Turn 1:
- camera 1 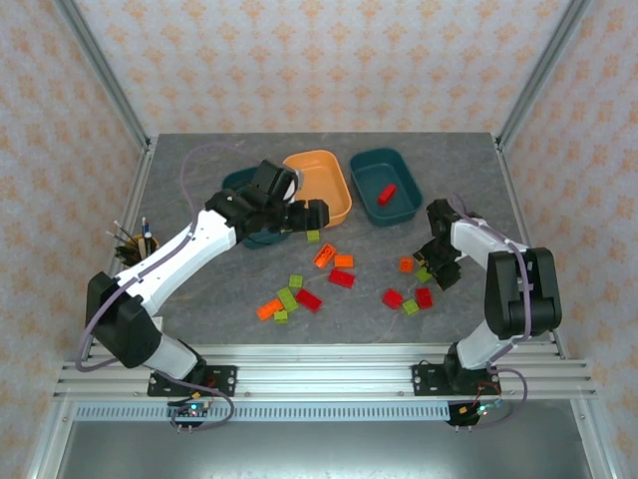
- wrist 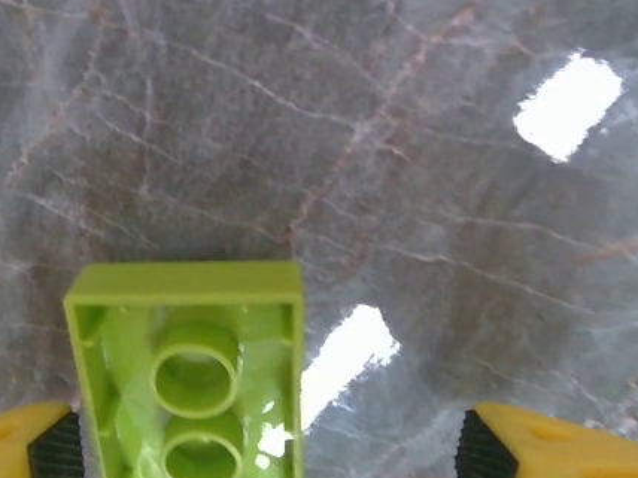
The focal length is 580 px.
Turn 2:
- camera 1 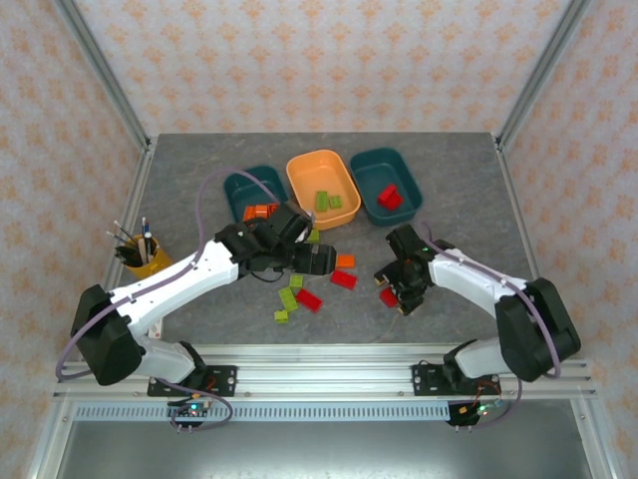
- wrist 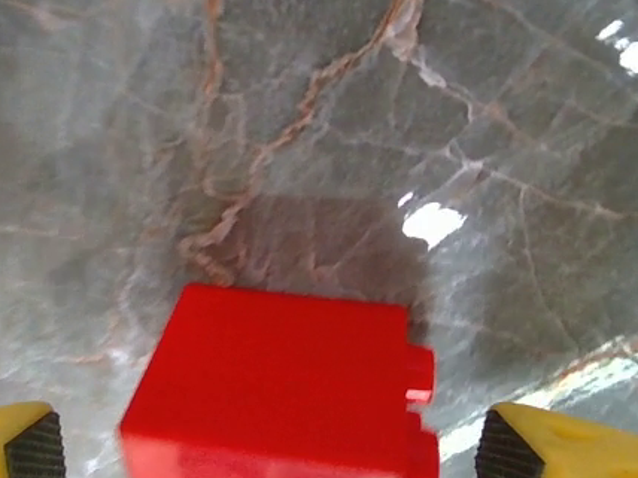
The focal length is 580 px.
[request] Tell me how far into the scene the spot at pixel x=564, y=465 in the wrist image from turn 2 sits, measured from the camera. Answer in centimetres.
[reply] 7.4cm from the camera.
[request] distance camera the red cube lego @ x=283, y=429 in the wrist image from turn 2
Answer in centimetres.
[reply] I'd estimate 8.0cm.
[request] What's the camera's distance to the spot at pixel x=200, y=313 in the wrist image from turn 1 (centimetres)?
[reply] 8.3cm.
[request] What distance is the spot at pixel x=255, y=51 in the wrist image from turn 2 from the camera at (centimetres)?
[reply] The spot at pixel x=255, y=51 in the wrist image from turn 2 sits about 7.6cm away.
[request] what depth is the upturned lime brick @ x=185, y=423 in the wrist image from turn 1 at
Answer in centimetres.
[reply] Roughly 8.8cm.
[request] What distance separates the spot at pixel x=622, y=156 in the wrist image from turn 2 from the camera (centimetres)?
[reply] I'd estimate 7.9cm.
